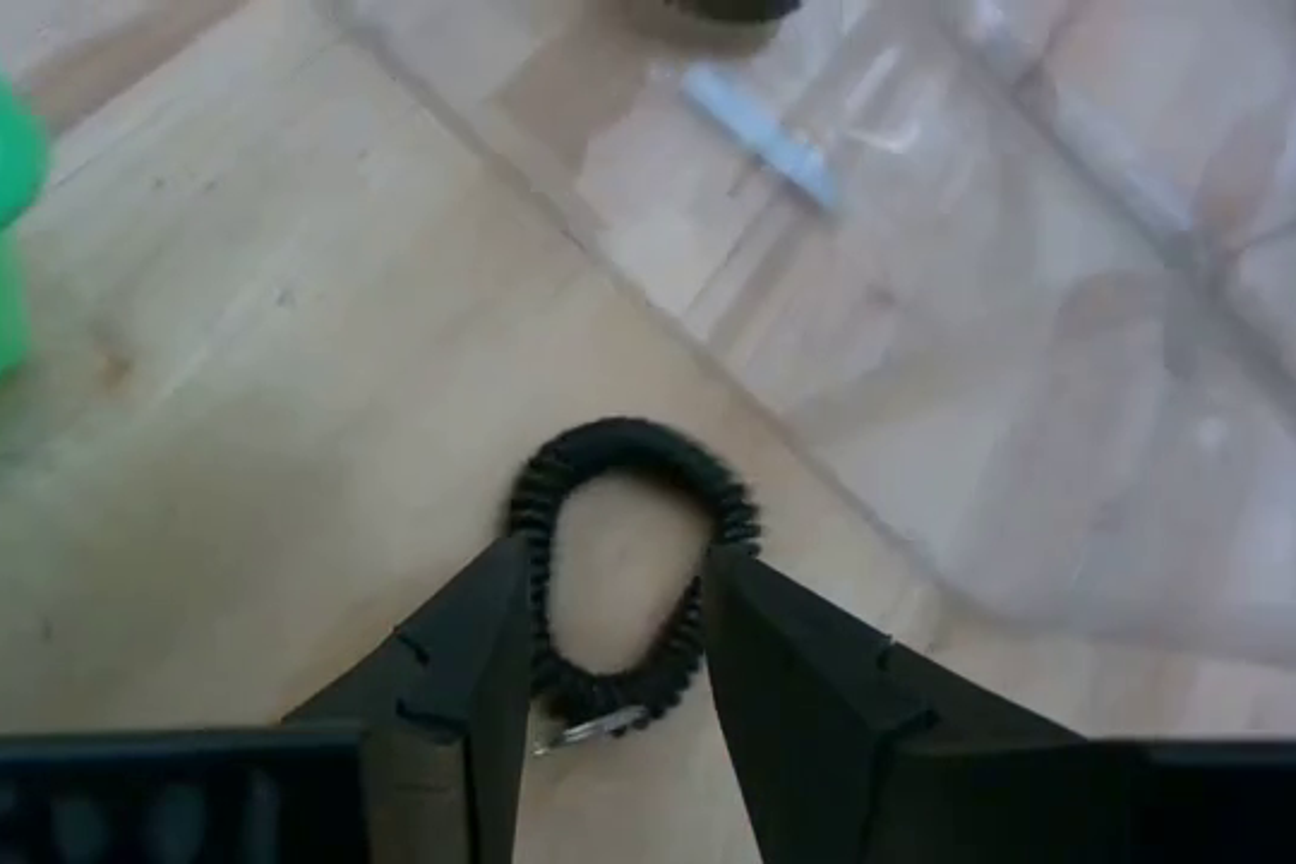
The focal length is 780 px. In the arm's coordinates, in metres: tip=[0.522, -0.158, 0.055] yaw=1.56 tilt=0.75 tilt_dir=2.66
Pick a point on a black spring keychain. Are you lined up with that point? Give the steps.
Black spring keychain: at (610, 574)
Going straight down, the gripper lands at: (551, 596)
Gap right in the image ≈ 0.011 m
Gap up in the image ≈ 0.004 m
Image right, in the arm's axes = (cos(yaw), sin(yaw)) = (cos(1.56), sin(1.56)) = (0.011, 1.000)
Image up, in the arm's axes = (-sin(yaw), cos(yaw)) = (-1.000, 0.011)
Move = gap right * image right + gap up * image up = 0.011 * (0.011, 1.000) + 0.004 * (-1.000, 0.011) = (-0.004, 0.011) m
Goal = tip + move = (0.522, -0.158) + (-0.004, 0.011) = (0.518, -0.147) m
Length of the move = sqrt((-0.004)^2 + 0.011^2) = 0.012 m
Lined up (within 0.02 m)? 0.012 < 0.02, so yes
